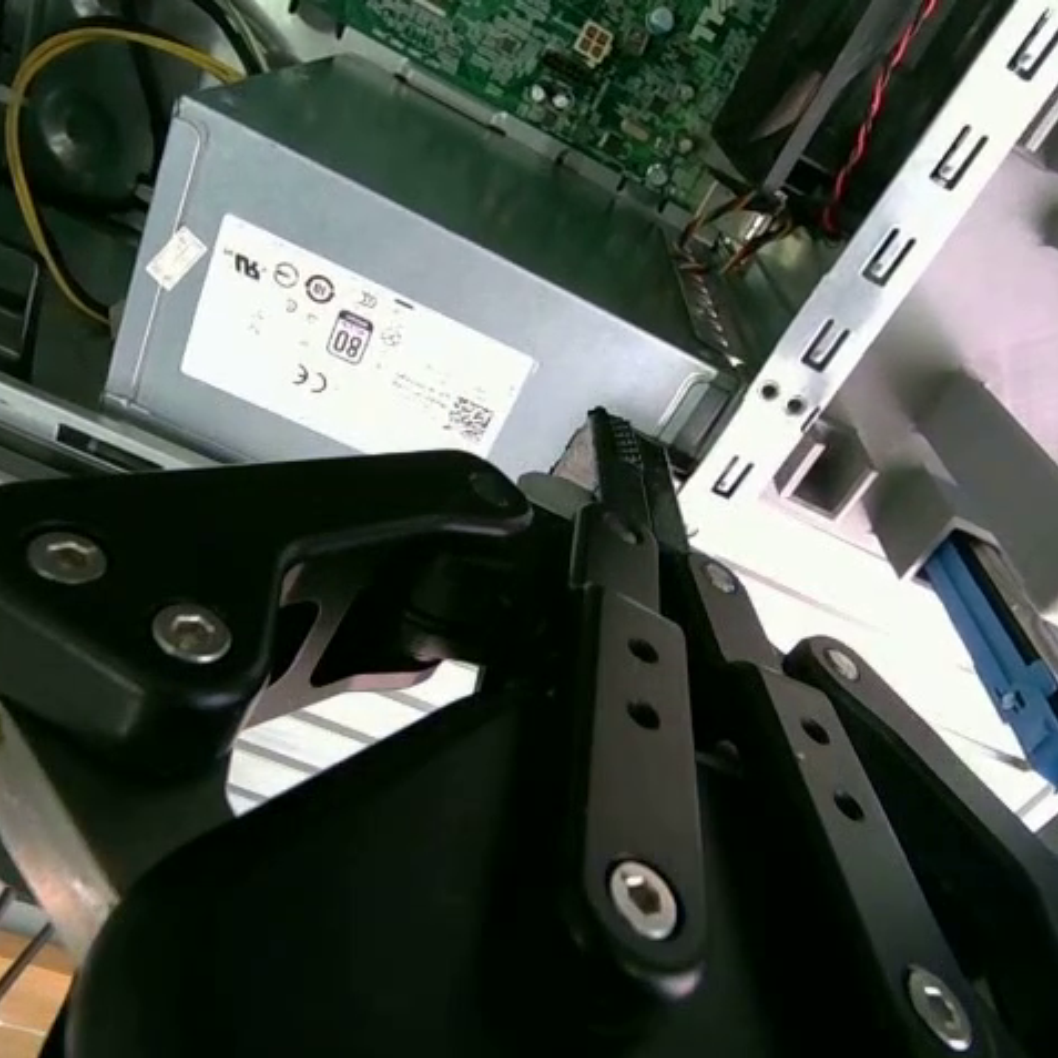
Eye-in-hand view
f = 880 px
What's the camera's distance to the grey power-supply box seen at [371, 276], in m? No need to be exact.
About 0.20 m

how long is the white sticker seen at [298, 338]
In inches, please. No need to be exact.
About 3 in

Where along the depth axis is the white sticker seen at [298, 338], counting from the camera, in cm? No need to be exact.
About 21 cm

